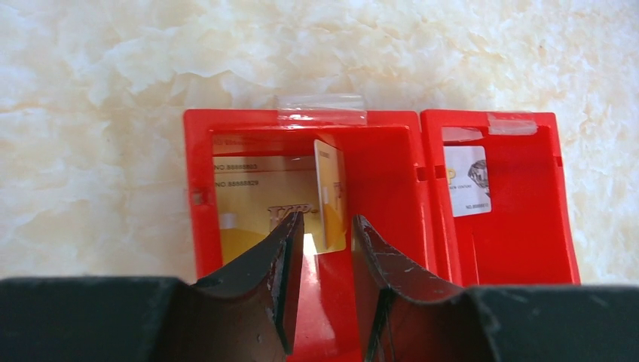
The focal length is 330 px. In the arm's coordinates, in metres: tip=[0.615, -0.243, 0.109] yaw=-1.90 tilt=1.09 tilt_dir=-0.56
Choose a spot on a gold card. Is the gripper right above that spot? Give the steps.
Gold card: at (330, 188)
Going straight down, the gripper lands at: (279, 227)
Offset right in the image ≈ 0.018 m
Offset up in the image ≈ 0.022 m
Image right, in the arm's axes = (cos(yaw), sin(yaw)) = (cos(-1.90), sin(-1.90)) = (-0.323, -0.946)
Image up, in the arm's axes = (-sin(yaw), cos(yaw)) = (0.946, -0.323)
Move = offset right × image right + offset up × image up = 0.018 × (-0.323, -0.946) + 0.022 × (0.946, -0.323) = (0.015, -0.024) m
Target = tip + move = (0.615, -0.243) + (0.015, -0.024) = (0.630, -0.267) m
Distance to move = √(0.015² + (-0.024)²) = 0.028 m
Lined up (within 0.02 m)? 0.028 ≥ 0.02, so no
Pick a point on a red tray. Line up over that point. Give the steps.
Red tray: at (380, 181)
Going straight down, the gripper lands at: (279, 227)
Offset right in the image ≈ 0.049 m
Offset up in the image ≈ 0.027 m
Image right, in the arm's axes = (cos(yaw), sin(yaw)) = (cos(-1.90), sin(-1.90)) = (-0.323, -0.946)
Image up, in the arm's axes = (-sin(yaw), cos(yaw)) = (0.946, -0.323)
Move = offset right × image right + offset up × image up = 0.049 × (-0.323, -0.946) + 0.027 × (0.946, -0.323) = (0.010, -0.055) m
Target = tip + move = (0.615, -0.243) + (0.010, -0.055) = (0.625, -0.298) m
Distance to move = √(0.010² + (-0.055)²) = 0.056 m
Lined up already (within 0.02 m)? 0.056 ≥ 0.02, so no
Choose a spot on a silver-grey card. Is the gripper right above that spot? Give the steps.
Silver-grey card: at (467, 181)
Going straight down, the gripper lands at: (279, 227)
Offset right in the image ≈ 0.144 m
Offset up in the image ≈ 0.037 m
Image right, in the arm's axes = (cos(yaw), sin(yaw)) = (cos(-1.90), sin(-1.90)) = (-0.323, -0.946)
Image up, in the arm's axes = (-sin(yaw), cos(yaw)) = (0.946, -0.323)
Move = offset right × image right + offset up × image up = 0.144 × (-0.323, -0.946) + 0.037 × (0.946, -0.323) = (-0.012, -0.148) m
Target = tip + move = (0.615, -0.243) + (-0.012, -0.148) = (0.603, -0.391) m
Distance to move = √((-0.012)² + (-0.148)²) = 0.148 m
Lined up (within 0.02 m)? 0.148 ≥ 0.02, so no
